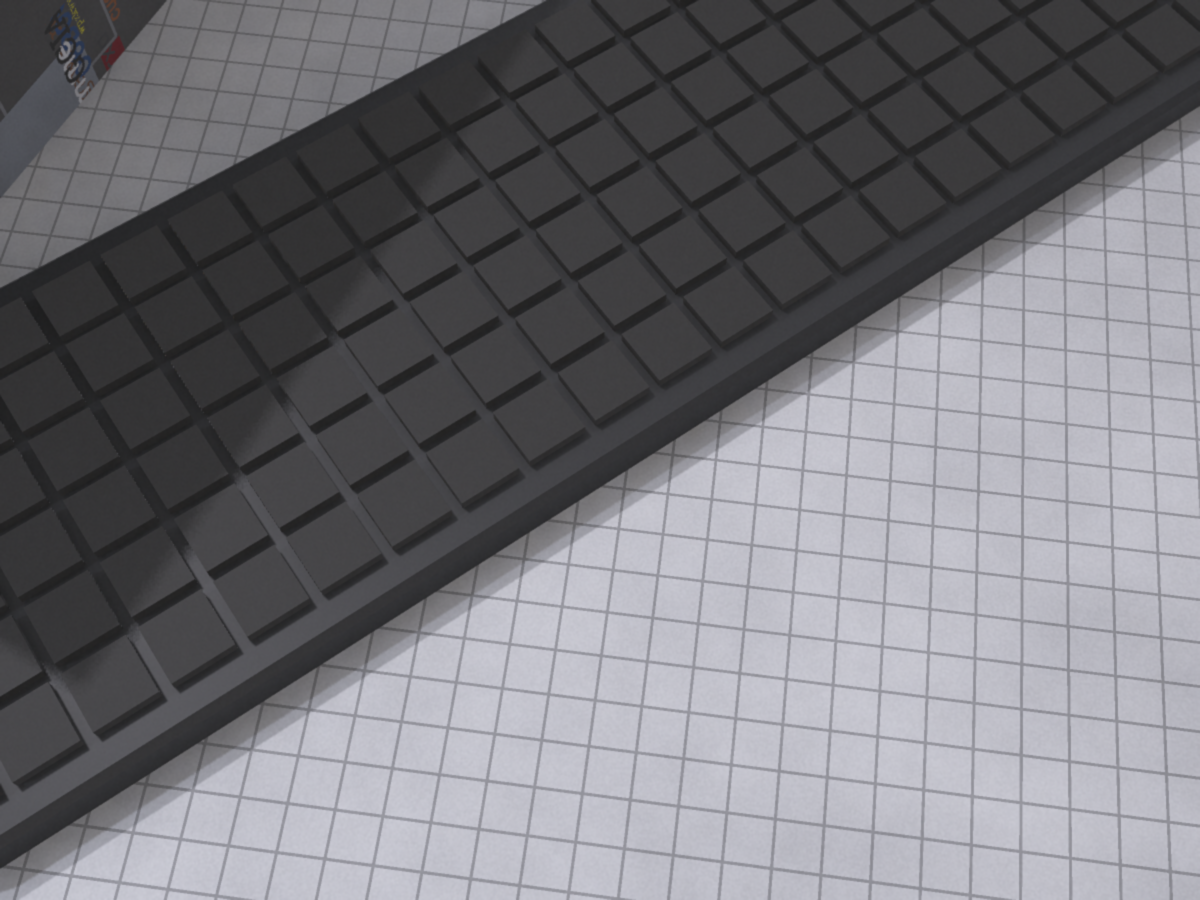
1. How far is pixel (1039,482) from pixel (1197,32)?
Options: 0.069 metres | 0.600 metres | 0.292 metres | 0.142 metres
0.142 metres
2. I'd like the distance from the camera to pixel (1108,14).
Options: 0.763 metres | 0.409 metres
0.409 metres
3. what's the real distance pixel (1108,14) to pixel (780,825)
Options: 0.138 metres | 0.078 metres | 0.429 metres | 0.243 metres
0.243 metres
4. what's the real distance pixel (153,878) to pixel (345,749)
Options: 0.049 metres | 0.070 metres
0.049 metres
5. Pixel (1197,32) vs pixel (345,749): is the first one farther from the camera?
Options: No | Yes
Yes
6. Work out how far pixel (819,307) is from the camera's viewpoint.
Options: 0.370 metres | 0.259 metres
0.370 metres
7. distance from camera to pixel (153,878)?
Options: 0.710 metres | 0.216 metres | 0.478 metres | 0.321 metres
0.321 metres
